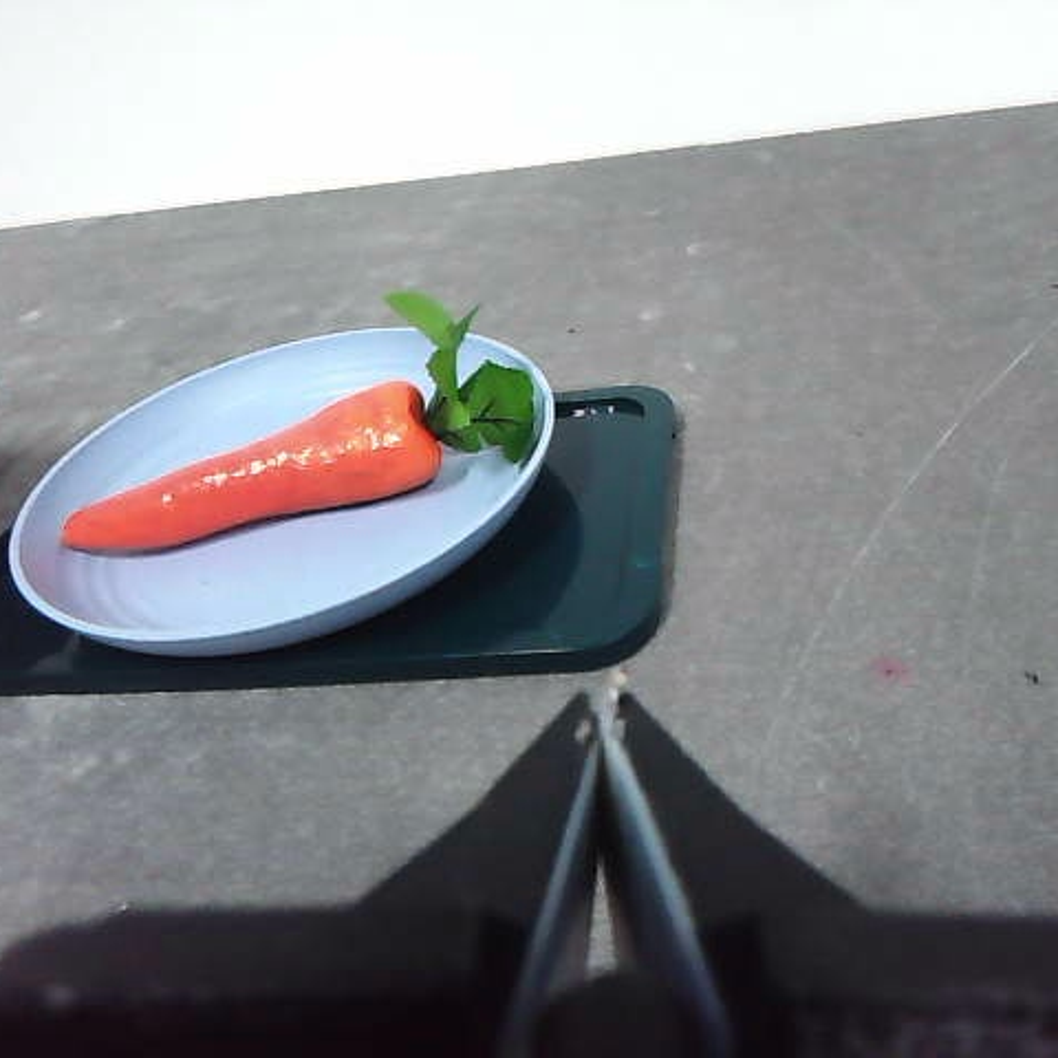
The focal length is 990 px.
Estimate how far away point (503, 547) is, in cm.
34.7
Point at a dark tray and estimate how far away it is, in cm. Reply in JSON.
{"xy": [563, 594], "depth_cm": 32.1}
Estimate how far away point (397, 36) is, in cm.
68.6
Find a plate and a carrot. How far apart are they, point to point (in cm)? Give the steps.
Plate: at (298, 578), depth ≈ 34.4 cm
Carrot: at (366, 450), depth ≈ 35.5 cm
Difference across the image ≈ 5.0 cm
Depth difference = 35.5 - 34.4 = 1.1 cm
Distance = √(difference across the image² + depth difference²) = √(5.0² + 1.1²) = 5.1 cm
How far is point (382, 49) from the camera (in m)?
0.693
